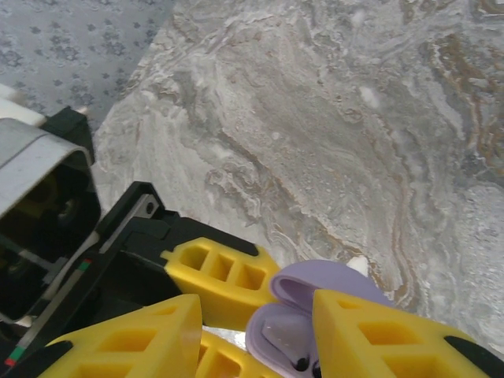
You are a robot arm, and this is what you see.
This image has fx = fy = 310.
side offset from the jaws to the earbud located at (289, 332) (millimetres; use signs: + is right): +11
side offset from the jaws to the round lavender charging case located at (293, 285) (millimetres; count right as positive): +13
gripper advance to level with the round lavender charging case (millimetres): 15
